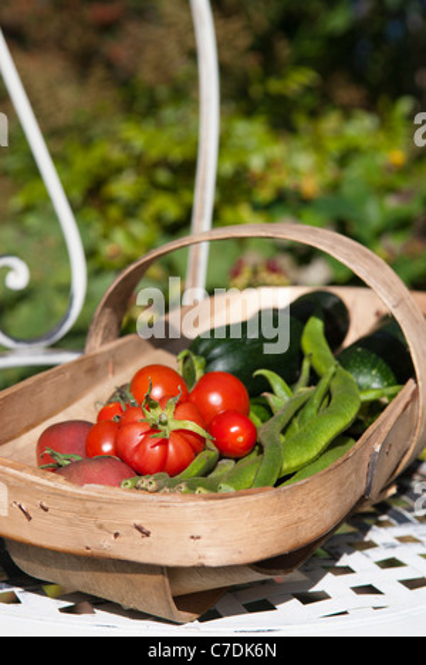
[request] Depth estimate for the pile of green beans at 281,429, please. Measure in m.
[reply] around 0.944 m
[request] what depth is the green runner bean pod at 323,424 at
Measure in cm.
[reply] around 89.6 cm
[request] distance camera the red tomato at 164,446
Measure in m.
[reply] around 0.866 m
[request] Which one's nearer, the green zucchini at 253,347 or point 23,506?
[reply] point 23,506
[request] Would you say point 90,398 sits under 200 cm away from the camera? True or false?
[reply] true
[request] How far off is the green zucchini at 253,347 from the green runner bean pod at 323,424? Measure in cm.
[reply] around 18.1 cm
